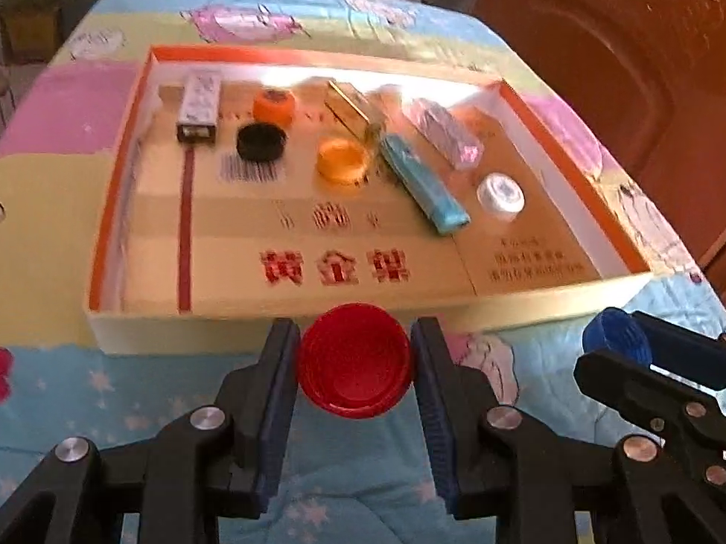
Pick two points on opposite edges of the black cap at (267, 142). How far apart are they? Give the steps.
Real size ≈ 2.9 cm
Edge pixels: (236, 142), (284, 142)
Size in the image = 284 − 236 = 48 px
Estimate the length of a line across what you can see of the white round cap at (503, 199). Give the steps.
Real size ≈ 3.1 cm
Edge pixels: (483, 178), (517, 213)
Size in the image = √((517 − 483)² + (213 − 178)²) = 49 px
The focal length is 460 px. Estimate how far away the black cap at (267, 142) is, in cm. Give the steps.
Depth = focal length × real size ÷ size in the image = 460 × 2.9 ÷ 48 = 27.8 cm
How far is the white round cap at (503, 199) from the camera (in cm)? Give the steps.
Depth = focal length × real size ÷ size in the image = 460 × 3.1 ÷ 49 = 29.1 cm
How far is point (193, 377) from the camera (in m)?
0.170
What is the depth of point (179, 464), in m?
0.065
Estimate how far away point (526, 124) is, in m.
0.358
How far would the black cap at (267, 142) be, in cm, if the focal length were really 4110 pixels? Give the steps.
Depth = focal length × real size ÷ size in the image = 4110 × 2.9 ÷ 48 = 248.3 cm
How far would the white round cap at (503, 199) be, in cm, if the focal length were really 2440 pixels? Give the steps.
Depth = focal length × real size ÷ size in the image = 2440 × 3.1 ÷ 49 = 154.4 cm
